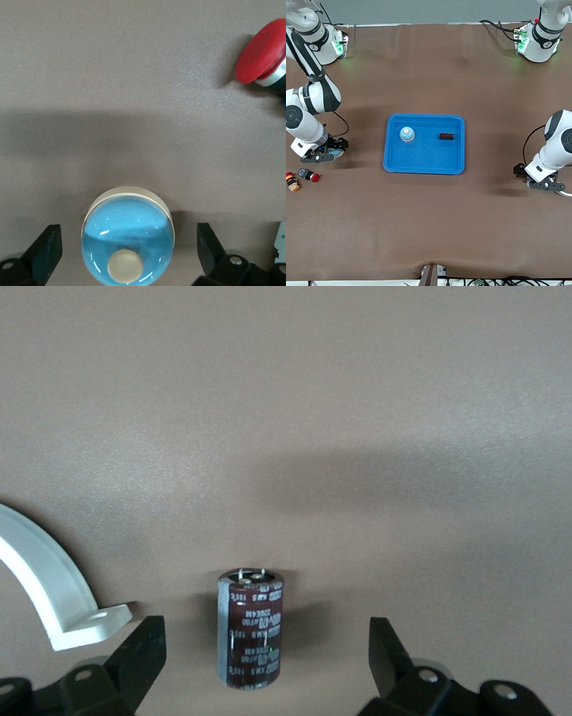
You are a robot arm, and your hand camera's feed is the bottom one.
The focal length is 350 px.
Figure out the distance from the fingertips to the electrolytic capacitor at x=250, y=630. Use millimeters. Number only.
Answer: 21
